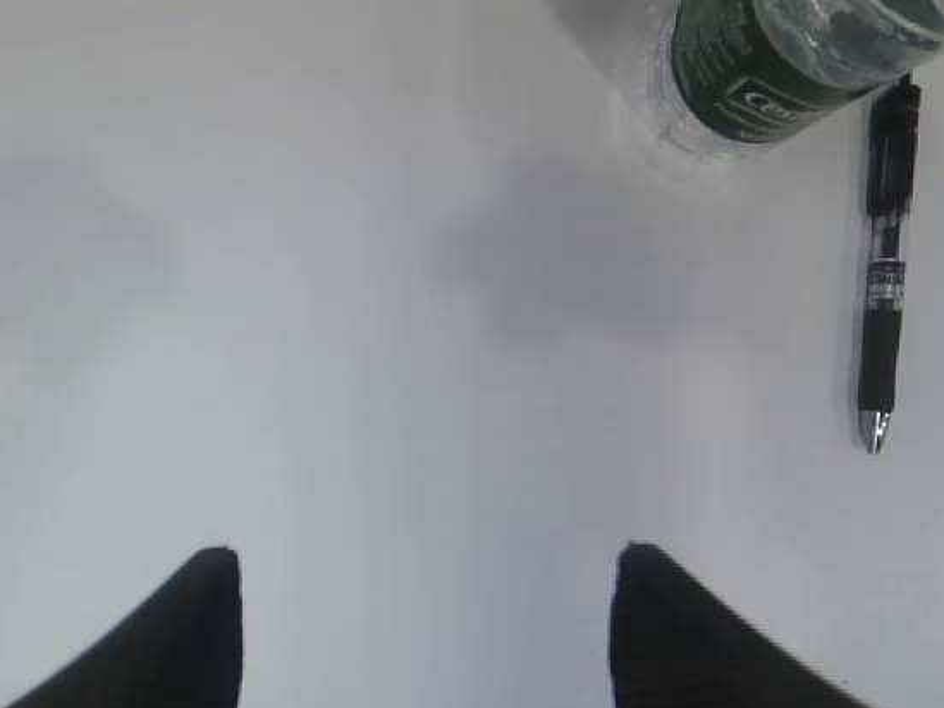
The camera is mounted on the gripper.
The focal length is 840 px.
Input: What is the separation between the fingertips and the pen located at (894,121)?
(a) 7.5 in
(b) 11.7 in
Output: b
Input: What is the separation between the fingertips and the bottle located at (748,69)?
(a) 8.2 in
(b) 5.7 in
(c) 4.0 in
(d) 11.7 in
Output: a
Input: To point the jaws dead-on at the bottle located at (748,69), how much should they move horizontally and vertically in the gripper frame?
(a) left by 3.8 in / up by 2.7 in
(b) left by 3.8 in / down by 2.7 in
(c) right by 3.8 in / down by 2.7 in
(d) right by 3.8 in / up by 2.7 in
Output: d
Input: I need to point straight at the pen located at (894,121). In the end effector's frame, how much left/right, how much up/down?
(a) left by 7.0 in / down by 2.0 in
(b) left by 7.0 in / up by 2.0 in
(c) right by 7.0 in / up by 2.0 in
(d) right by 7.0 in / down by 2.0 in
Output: c
